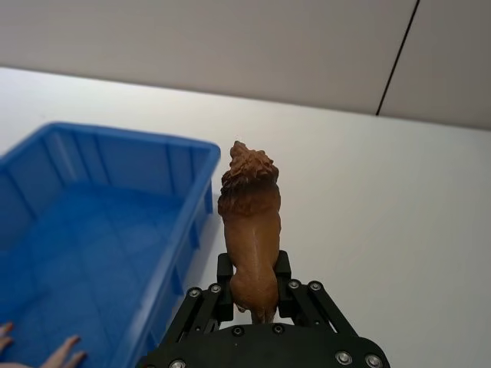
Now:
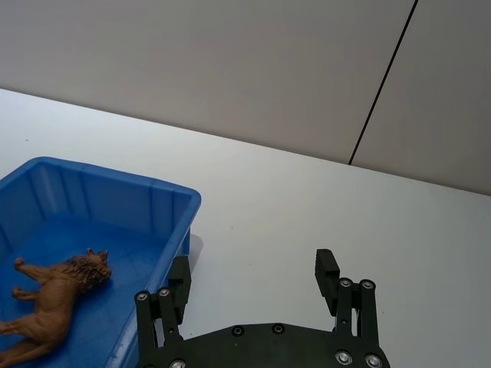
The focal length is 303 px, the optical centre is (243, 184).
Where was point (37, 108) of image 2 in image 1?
[50, 83]
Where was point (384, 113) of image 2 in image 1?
[414, 53]
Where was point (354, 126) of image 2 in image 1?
[380, 72]
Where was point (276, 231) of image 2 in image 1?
[302, 187]
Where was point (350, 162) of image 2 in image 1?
[377, 113]
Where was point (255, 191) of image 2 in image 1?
[276, 148]
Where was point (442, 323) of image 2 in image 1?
out of view
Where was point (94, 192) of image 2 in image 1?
[110, 154]
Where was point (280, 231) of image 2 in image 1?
[306, 186]
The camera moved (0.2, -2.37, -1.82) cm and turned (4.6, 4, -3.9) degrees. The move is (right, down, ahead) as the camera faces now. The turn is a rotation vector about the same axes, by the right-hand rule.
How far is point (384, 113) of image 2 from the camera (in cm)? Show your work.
Same point in image 1: (414, 53)
Lens distortion: small
With the camera's turn undone = (414, 53) rotated by (-4.6, -4, 3.9) degrees = (390, 95)
Parallax in y = 95 − 113 = -18 px
Pixels from centre = 95 − 184 = -89 px
Depth = (focal length × move down − pixels from centre × move ahead) ÷ parallax = (303 × (-2.37) − (-89) × (-1.82)) ÷ (-18) = (-718.11 − 161.98) ÷ (-18) = -880.09 ÷ (-18) = 48.9 cm
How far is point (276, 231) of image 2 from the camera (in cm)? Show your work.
Same point in image 1: (302, 187)
Lens distortion: small
With the camera's turn undone = (302, 187) rotated by (-4.6, -4, 3.9) degrees = (279, 214)
Parallax in y = 214 − 231 = -17 px
Pixels from centre = 214 − 184 = 30 px
Depth = (focal length × move down − pixels from centre × move ahead) ÷ parallax = (303 × (-2.37) − 30 × (-1.82)) ÷ (-17) = (-718.11 − (-54.6)) ÷ (-17) = -663.51 ÷ (-17) = 39.0 cm
